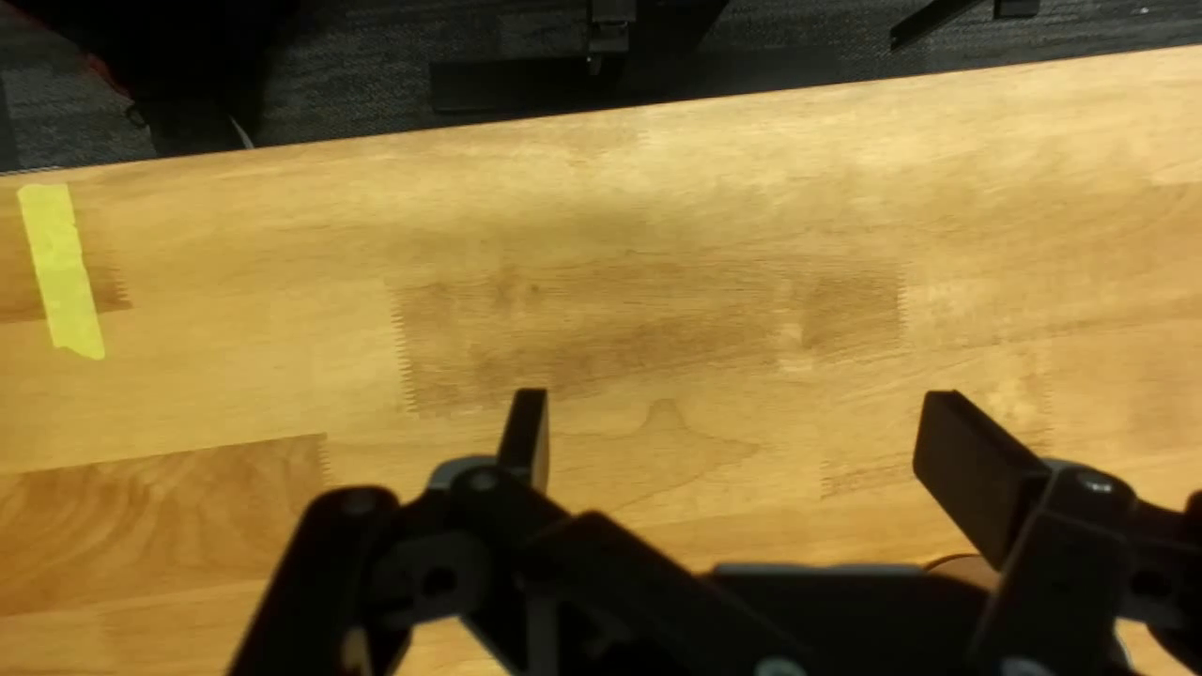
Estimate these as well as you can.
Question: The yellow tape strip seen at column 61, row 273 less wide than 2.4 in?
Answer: Yes

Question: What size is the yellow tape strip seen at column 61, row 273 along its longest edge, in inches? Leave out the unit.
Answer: 3.5

